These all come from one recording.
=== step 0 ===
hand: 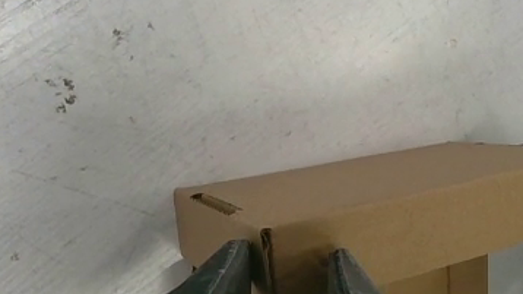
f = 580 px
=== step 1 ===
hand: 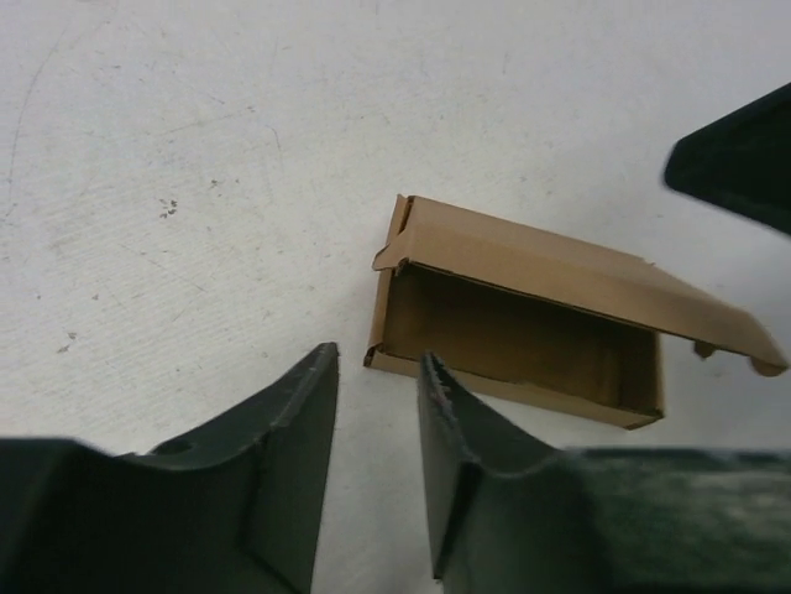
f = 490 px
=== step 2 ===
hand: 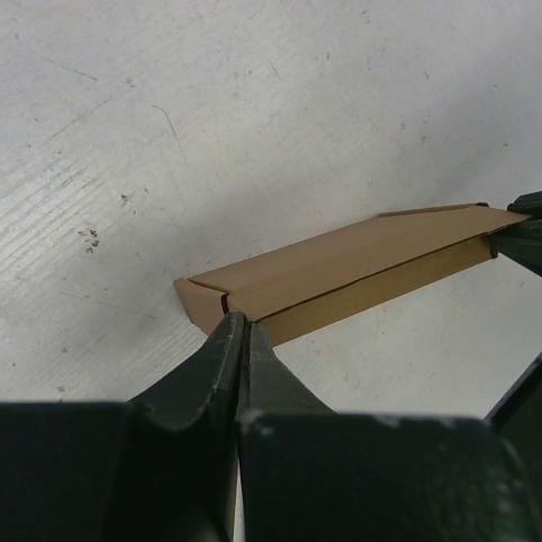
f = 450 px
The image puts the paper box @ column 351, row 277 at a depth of 0.169 m.
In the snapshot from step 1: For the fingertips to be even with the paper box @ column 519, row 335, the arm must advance 0.060 m.
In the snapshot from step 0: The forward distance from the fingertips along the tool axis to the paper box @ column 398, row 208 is 0.016 m.
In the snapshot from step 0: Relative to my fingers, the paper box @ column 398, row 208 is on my right.
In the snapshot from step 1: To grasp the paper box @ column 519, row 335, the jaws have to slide right.
